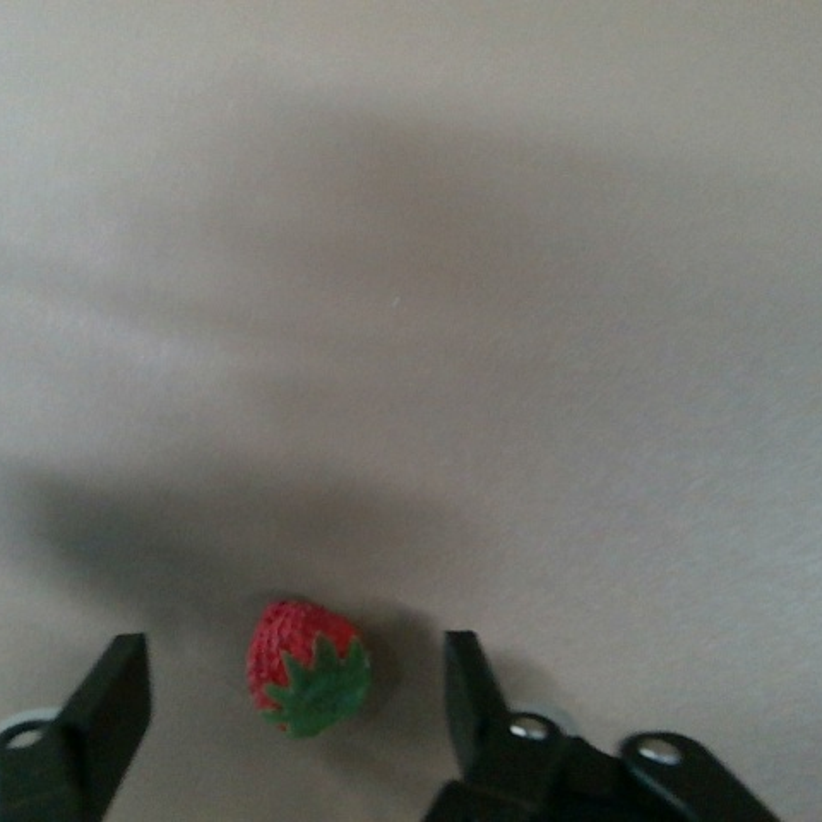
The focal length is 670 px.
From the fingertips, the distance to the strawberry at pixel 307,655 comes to 4 mm.
